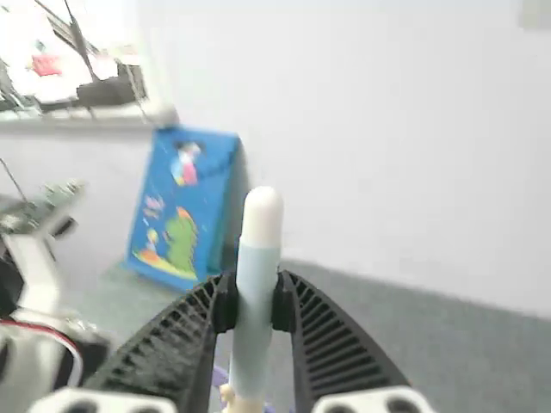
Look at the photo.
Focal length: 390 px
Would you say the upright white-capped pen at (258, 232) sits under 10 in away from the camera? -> Yes.
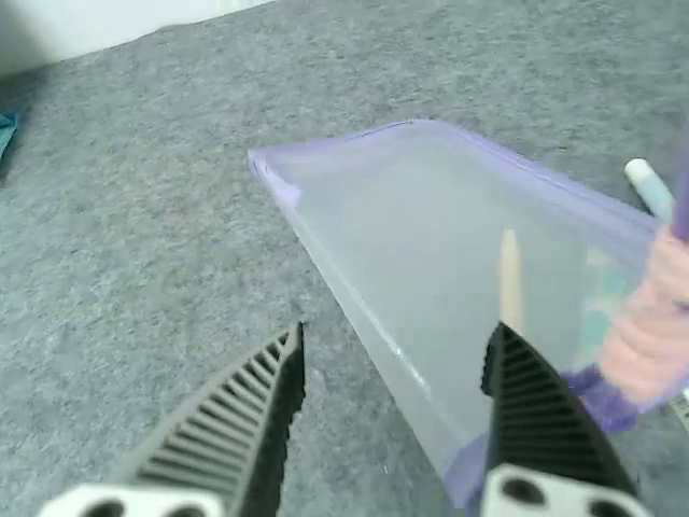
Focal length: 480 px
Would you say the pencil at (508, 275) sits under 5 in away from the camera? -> No.
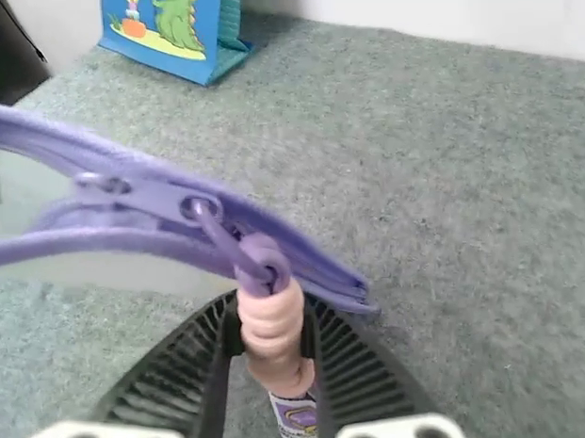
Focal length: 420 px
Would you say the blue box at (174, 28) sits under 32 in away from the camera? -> Yes.
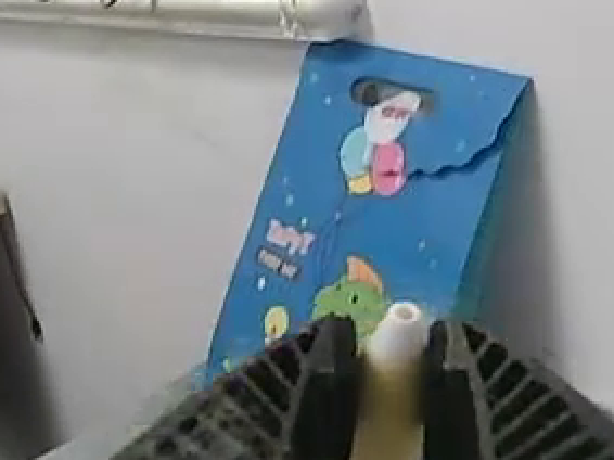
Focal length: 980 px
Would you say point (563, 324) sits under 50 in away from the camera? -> Yes.
